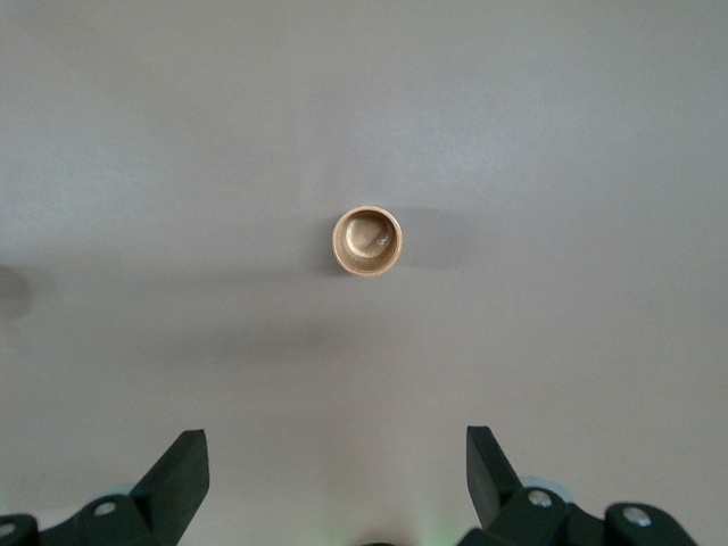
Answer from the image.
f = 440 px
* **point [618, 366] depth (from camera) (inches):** 25.7
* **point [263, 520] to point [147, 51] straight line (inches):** 28.6
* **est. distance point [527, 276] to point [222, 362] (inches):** 18.5
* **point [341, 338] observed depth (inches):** 25.8
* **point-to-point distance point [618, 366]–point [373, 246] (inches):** 16.0
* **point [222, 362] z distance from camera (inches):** 26.2
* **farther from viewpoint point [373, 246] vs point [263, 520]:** point [263, 520]
